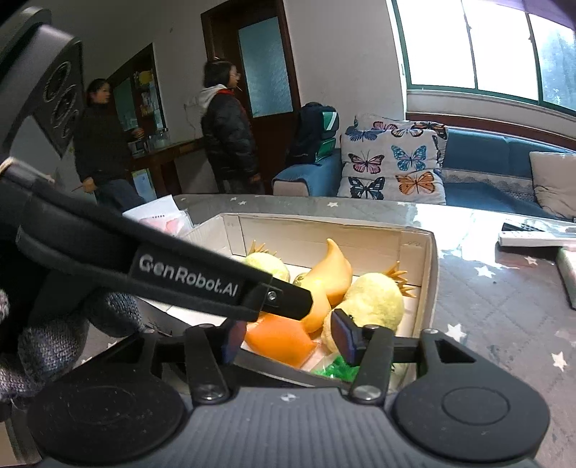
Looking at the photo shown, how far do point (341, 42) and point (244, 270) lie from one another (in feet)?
6.77

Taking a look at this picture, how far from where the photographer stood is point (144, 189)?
11.533ft

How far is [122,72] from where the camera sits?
2555mm

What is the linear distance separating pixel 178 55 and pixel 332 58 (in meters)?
1.64

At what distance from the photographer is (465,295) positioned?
245mm

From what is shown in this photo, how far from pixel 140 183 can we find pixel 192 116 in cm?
171.9

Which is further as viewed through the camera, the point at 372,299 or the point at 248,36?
the point at 248,36

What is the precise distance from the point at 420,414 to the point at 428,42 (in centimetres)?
274.8

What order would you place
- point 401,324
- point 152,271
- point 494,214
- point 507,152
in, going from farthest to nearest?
point 507,152 > point 494,214 > point 401,324 > point 152,271

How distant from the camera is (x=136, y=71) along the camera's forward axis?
8.137ft

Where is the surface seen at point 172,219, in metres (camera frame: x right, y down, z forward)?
(-0.211, -0.054, 0.458)

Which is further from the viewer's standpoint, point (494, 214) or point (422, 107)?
point (422, 107)

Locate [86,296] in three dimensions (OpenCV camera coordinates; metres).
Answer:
(-0.081, 0.019, 0.085)

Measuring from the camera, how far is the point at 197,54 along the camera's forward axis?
1.96 metres

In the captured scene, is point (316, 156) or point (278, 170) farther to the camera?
point (278, 170)

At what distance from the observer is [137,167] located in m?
1.99

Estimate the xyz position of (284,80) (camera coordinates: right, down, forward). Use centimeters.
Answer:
(-2.5, -148.3, 202.1)

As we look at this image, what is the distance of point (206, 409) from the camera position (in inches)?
1.96

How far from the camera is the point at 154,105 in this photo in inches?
104.83

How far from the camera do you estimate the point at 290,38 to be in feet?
5.18

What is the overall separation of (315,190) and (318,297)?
1154 mm

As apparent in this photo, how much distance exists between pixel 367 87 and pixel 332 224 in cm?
176.6

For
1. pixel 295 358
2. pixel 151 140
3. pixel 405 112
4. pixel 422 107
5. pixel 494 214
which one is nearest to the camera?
pixel 295 358
